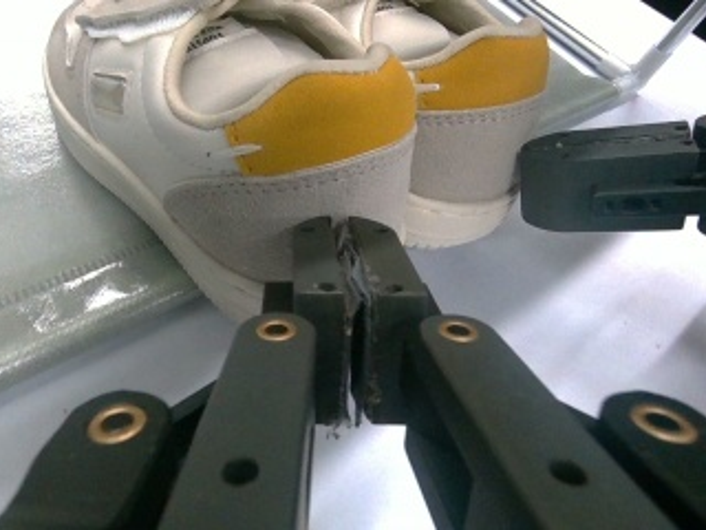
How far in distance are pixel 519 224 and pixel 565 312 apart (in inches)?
1.68

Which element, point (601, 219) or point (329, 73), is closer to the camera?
point (329, 73)

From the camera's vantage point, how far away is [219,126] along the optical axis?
0.282 feet

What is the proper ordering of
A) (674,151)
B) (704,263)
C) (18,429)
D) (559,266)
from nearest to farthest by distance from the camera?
(18,429) → (674,151) → (559,266) → (704,263)

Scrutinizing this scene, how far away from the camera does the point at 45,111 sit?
0.172 metres

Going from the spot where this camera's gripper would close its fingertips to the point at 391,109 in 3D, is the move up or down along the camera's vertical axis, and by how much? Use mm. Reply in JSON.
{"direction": "up", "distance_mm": 26}

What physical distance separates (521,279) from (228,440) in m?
0.163

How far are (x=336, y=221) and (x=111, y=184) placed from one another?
0.259 feet

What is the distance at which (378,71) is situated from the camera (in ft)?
0.301

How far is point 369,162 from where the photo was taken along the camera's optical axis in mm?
98

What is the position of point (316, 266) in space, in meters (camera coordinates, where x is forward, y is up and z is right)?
(0.084, 0.000, -0.007)

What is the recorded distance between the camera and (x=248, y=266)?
0.111 meters

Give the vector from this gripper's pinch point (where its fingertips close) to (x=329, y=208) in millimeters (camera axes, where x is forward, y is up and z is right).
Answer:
(-6, 7, 0)

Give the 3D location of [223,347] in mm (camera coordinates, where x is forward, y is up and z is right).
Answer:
(143, -25, -40)

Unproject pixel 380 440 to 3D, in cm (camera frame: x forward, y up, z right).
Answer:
(14.1, -5.1, 0.8)

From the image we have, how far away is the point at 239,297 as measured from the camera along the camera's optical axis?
0.119 metres

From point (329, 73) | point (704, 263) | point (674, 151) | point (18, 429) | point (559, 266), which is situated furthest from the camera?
point (704, 263)

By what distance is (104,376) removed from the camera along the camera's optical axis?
0.128 m

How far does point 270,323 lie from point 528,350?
12.8cm

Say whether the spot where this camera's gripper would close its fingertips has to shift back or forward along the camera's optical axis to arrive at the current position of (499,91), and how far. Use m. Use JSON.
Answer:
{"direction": "forward", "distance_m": 0.029}

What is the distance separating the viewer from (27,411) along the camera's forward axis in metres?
0.118

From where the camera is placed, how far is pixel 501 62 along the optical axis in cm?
12.8

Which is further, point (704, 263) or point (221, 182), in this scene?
point (704, 263)

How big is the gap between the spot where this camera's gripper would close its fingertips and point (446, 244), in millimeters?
62

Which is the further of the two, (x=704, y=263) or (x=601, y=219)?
(x=704, y=263)

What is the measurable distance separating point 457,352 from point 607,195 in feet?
0.321

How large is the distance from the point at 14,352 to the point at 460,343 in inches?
4.69
